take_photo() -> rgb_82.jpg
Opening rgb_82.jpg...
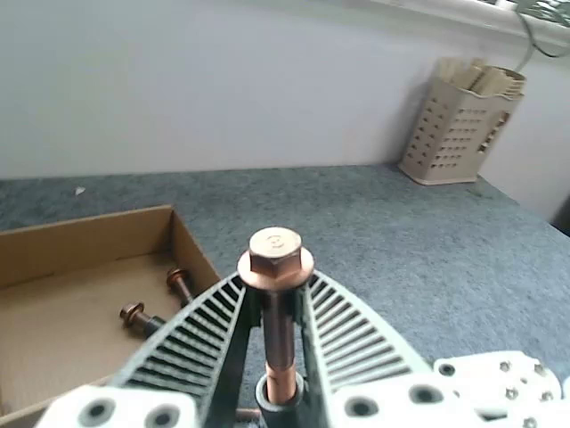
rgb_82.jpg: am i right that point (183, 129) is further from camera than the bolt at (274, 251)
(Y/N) Y
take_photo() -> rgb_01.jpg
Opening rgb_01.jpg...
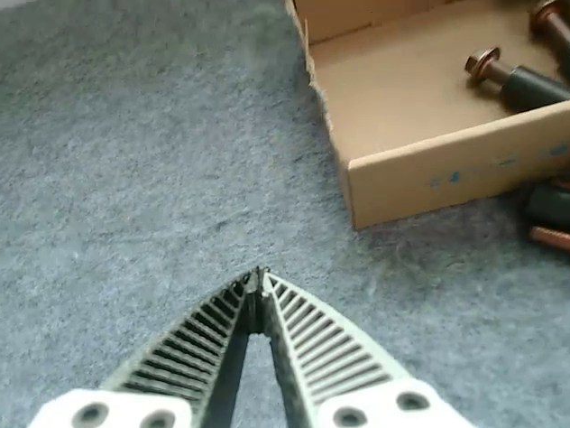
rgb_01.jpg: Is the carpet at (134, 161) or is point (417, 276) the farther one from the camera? the carpet at (134, 161)
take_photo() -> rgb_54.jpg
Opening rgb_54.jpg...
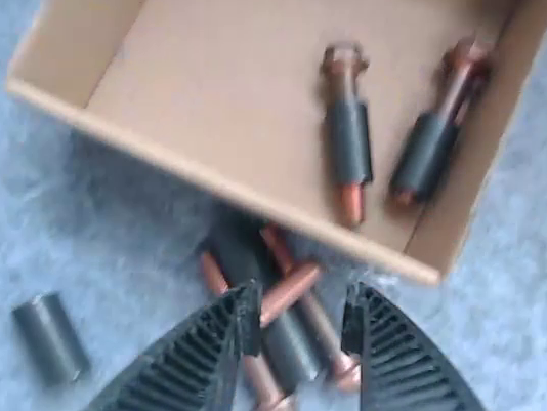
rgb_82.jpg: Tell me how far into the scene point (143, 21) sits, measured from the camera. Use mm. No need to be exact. 406 mm
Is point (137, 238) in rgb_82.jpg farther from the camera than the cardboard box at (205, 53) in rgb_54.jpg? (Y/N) Y
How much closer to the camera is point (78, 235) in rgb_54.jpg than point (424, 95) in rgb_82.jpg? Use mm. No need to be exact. 444 mm
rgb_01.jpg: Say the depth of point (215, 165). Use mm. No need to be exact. 250 mm
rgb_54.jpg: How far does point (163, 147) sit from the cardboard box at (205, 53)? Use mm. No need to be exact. 45 mm
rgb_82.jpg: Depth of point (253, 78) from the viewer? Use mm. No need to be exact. 495 mm
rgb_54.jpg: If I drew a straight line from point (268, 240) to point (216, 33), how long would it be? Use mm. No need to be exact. 94 mm
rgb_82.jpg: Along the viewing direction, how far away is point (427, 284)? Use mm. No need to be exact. 448 mm
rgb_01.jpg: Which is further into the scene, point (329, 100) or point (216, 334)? point (329, 100)
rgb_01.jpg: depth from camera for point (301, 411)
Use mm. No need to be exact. 82 mm
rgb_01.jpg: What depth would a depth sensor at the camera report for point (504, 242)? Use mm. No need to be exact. 184 mm
